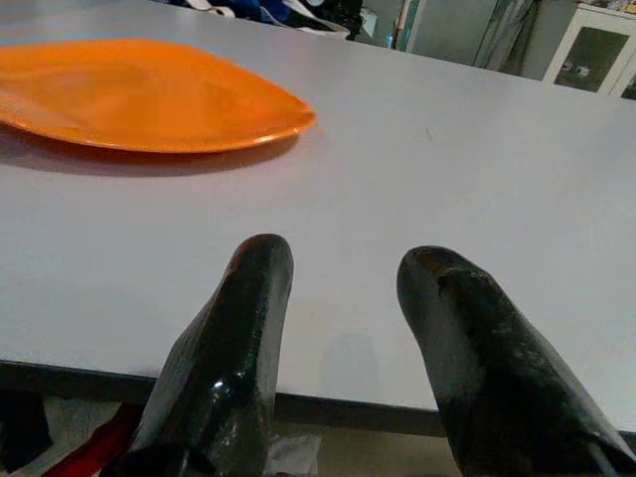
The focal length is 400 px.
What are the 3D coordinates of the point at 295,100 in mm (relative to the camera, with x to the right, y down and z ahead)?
(-18, -103, 313)

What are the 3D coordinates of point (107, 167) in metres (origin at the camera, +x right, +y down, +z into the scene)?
(-0.109, -0.034, 0.207)

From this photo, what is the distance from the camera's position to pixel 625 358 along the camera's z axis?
15.8 centimetres

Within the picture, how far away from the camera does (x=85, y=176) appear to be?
0.197 metres

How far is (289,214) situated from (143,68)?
0.802ft

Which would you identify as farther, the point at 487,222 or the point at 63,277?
the point at 487,222

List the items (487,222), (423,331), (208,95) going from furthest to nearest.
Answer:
(208,95)
(487,222)
(423,331)

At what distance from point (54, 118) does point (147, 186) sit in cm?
9.0

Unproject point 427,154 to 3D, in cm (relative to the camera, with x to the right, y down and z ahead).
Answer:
(8.3, -5.9, 30.4)

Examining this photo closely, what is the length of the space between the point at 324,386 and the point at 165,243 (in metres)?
0.089

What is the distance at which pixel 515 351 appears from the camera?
6.1 centimetres

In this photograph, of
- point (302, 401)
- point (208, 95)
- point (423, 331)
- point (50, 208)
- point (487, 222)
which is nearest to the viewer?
point (423, 331)

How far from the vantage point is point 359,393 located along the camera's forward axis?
0.408ft

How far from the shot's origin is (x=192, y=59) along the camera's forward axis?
37.1 centimetres

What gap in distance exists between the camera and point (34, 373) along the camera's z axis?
119 mm

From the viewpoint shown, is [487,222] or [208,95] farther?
[208,95]

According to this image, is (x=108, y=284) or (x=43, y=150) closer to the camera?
(x=108, y=284)

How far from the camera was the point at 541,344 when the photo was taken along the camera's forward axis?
0.063 m

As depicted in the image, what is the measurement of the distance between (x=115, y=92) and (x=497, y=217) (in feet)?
0.905

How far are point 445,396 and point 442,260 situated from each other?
0.026 metres

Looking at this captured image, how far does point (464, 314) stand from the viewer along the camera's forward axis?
69 mm

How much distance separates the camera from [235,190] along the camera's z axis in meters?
0.211

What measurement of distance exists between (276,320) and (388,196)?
172mm
